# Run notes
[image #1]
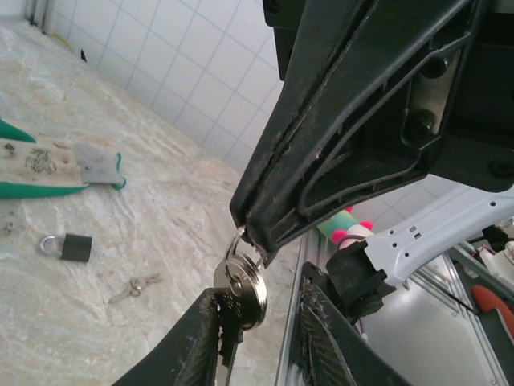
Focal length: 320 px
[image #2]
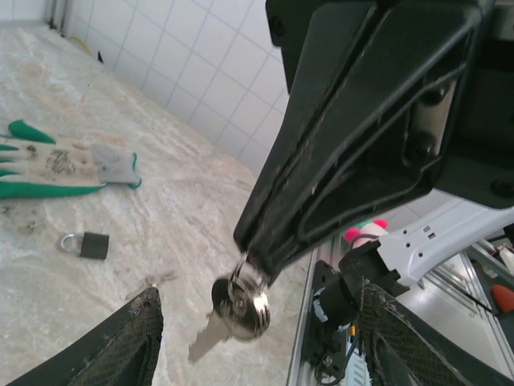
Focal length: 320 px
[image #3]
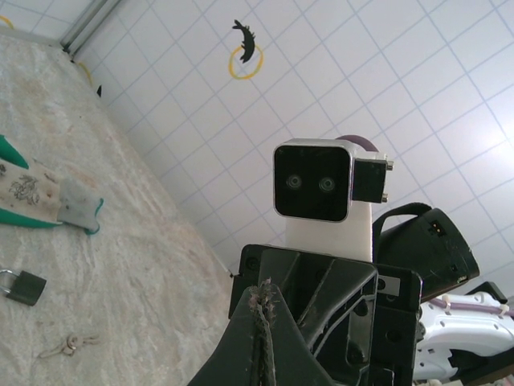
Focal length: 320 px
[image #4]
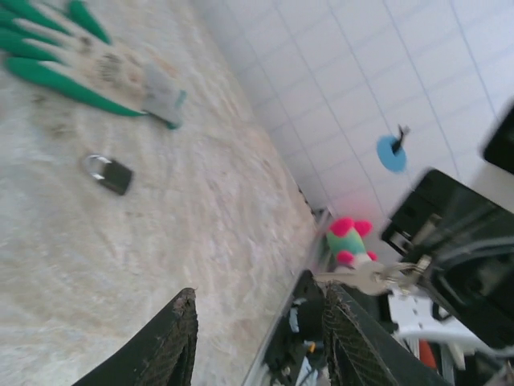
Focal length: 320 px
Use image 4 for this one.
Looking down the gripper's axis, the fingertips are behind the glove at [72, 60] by 28.2 centimeters.
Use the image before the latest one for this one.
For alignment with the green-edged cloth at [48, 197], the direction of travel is left.
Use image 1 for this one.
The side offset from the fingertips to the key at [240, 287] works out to 0.5 centimeters to the left.
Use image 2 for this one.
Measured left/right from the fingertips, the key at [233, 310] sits 0.8 centimeters to the left.
